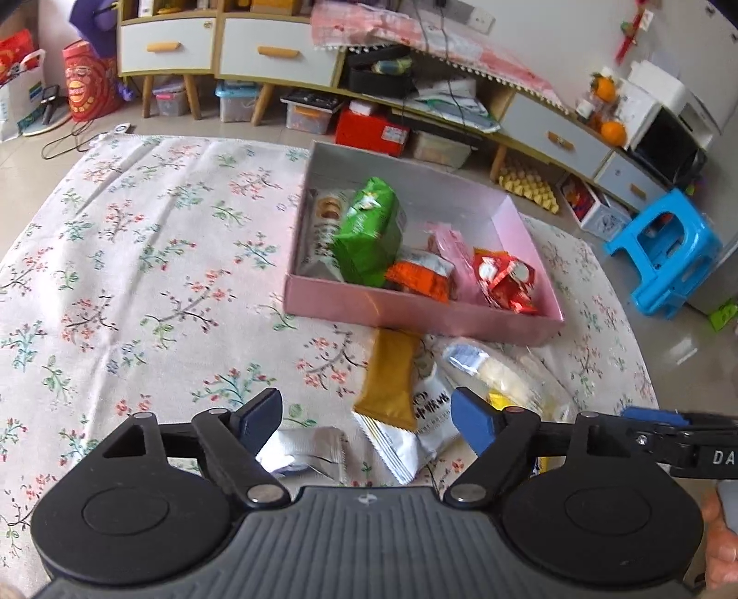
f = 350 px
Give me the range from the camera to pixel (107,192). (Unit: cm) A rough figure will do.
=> Close to 27 cm.
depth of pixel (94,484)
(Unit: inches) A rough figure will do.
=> About 2 in.
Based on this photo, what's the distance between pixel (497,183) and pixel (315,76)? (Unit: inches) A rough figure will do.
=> 29 in
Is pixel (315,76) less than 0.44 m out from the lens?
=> no
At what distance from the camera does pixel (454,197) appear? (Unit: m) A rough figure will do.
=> Close to 0.39 m.
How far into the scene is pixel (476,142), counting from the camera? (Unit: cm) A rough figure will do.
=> That's 101 cm.
